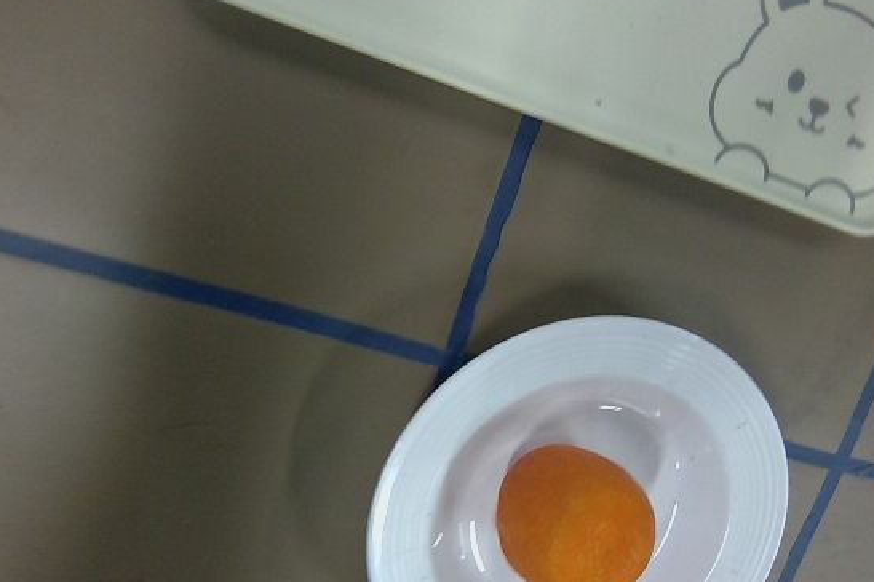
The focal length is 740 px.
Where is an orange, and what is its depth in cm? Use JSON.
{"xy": [576, 520], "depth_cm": 32.8}
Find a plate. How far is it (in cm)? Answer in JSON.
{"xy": [633, 389], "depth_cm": 36.8}
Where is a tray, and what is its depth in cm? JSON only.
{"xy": [810, 96], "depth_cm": 36.5}
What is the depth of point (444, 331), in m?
0.36
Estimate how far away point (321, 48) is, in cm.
31.1
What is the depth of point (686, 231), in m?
0.37
